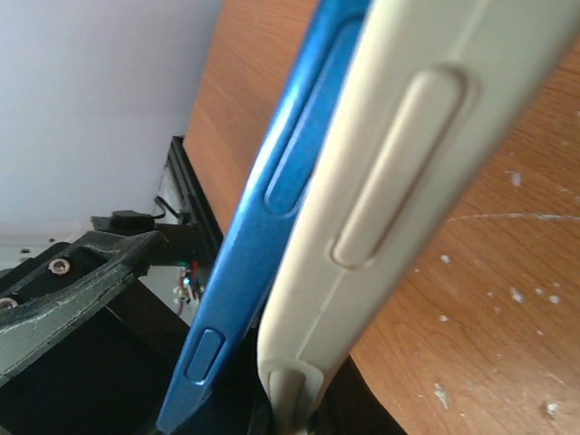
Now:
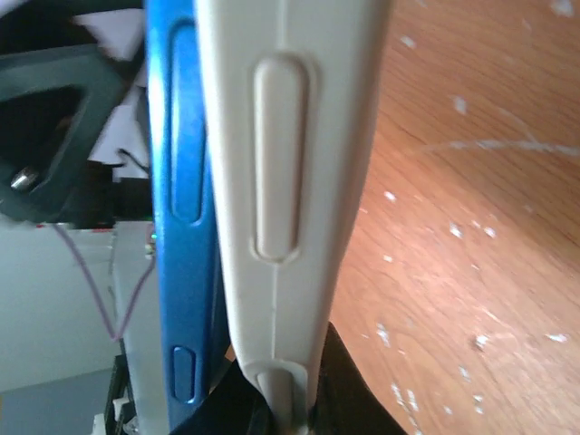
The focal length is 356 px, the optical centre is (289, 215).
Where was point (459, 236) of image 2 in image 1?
[521, 302]
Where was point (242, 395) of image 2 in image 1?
on the gripper
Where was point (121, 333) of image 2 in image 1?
hidden
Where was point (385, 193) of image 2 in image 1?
[441, 256]
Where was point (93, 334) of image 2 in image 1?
hidden
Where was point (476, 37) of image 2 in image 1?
[531, 122]
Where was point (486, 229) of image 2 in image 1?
[550, 297]
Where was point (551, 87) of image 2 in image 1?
out of view
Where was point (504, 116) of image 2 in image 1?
[563, 193]
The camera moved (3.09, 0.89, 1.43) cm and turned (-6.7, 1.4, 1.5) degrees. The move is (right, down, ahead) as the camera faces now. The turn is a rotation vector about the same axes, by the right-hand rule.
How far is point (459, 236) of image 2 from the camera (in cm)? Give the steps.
Match in image 1: (521, 302)
Lens distortion: small
With the camera's turn undone = (521, 302) rotated by (6.7, -1.4, -1.5) degrees = (506, 252)
Shift in x = 506 - 459 = 47 px
Pixels from centre = 506 - 289 = 217 px
Depth = (focal length × move right - pixels from centre × move ahead) / shift = (356 × 3.09 - 217 × 1.43) / 47 = (1100.04 - 310.31) / 47 = 789.73 / 47 = 16.8 cm
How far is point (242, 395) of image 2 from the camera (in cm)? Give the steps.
Match in image 1: it moves with the camera, so can't triangulate
Depth ≈ 6.0 cm
